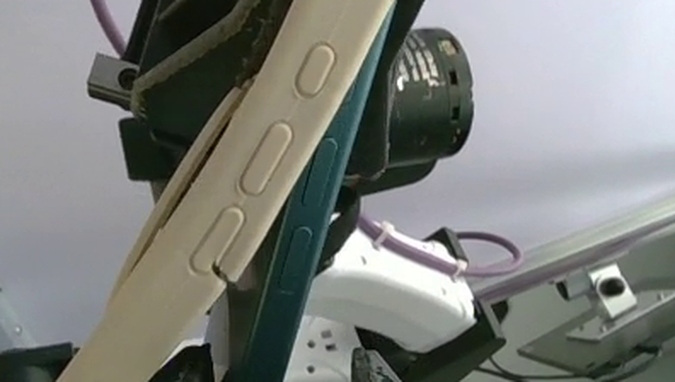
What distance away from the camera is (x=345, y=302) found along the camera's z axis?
1.394ft

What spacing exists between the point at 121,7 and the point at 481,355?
0.417 m

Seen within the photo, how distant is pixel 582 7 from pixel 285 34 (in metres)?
0.702

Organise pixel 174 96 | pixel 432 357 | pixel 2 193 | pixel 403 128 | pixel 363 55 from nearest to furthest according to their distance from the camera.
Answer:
pixel 363 55 < pixel 174 96 < pixel 403 128 < pixel 432 357 < pixel 2 193

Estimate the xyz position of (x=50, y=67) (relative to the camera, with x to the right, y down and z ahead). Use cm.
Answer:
(-25.5, -10.9, 65.1)

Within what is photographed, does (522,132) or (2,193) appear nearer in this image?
(2,193)

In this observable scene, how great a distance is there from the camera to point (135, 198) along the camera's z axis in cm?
72.7

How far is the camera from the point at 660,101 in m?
0.813

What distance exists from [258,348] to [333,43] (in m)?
0.058

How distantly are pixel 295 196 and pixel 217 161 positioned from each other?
0.052 ft

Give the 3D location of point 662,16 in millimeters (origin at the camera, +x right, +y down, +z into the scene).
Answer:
(334, -179, 772)

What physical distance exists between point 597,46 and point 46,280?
61.9cm

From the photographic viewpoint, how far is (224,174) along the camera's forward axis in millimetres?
115

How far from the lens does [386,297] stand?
432 millimetres

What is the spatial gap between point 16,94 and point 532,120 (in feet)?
1.682

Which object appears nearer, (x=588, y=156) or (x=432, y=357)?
(x=432, y=357)

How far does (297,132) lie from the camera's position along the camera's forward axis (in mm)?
114

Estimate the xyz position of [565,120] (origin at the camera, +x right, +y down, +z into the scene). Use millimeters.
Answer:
(243, -75, 796)

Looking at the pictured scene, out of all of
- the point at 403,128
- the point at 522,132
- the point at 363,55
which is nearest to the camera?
the point at 363,55

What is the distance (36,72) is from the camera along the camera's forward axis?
2.135 ft

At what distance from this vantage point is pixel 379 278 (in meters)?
0.414

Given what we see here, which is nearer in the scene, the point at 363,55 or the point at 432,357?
the point at 363,55

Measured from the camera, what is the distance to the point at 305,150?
0.114 m
